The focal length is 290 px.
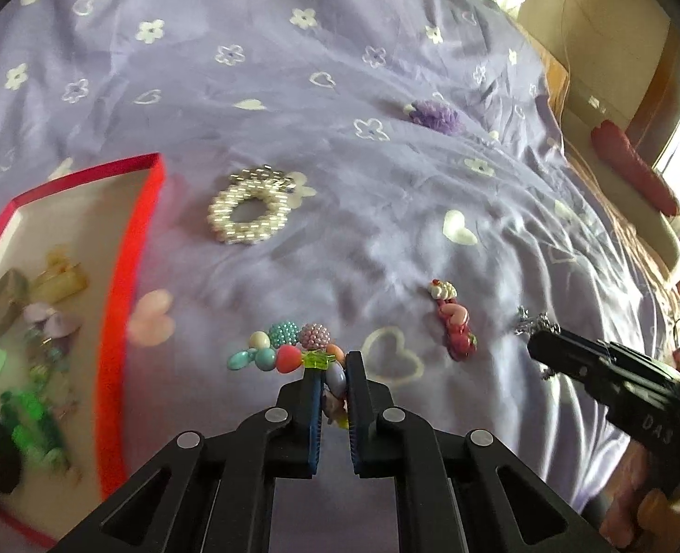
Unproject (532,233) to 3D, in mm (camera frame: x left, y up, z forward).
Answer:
(-218, 50, 271)

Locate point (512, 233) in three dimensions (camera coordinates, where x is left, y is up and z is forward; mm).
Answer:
(-177, 46, 256)

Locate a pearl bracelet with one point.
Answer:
(248, 209)

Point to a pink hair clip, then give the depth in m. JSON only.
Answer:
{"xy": [453, 325], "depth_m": 0.169}

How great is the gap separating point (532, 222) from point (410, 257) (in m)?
0.195

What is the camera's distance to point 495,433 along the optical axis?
12.7 centimetres

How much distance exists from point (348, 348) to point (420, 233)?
11.6 cm

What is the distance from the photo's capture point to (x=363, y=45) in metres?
0.378

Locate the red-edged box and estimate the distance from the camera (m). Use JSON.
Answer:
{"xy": [127, 279], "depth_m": 0.138}

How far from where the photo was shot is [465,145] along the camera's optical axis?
1.145 feet

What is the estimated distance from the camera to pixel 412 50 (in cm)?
39.3

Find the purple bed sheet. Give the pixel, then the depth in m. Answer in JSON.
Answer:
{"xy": [346, 190], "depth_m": 0.230}

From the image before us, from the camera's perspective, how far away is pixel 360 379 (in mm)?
97

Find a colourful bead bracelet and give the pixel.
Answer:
(286, 349)

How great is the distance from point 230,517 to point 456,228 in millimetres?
249

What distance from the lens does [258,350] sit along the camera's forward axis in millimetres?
110

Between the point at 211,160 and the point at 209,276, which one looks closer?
the point at 209,276

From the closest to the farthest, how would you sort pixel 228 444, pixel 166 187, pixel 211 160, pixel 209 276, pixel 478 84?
pixel 228 444, pixel 209 276, pixel 166 187, pixel 211 160, pixel 478 84

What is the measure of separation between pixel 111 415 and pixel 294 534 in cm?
10.1

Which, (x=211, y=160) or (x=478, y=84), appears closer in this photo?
(x=211, y=160)

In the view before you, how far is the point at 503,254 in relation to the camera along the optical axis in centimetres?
23.3

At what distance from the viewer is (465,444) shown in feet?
0.216
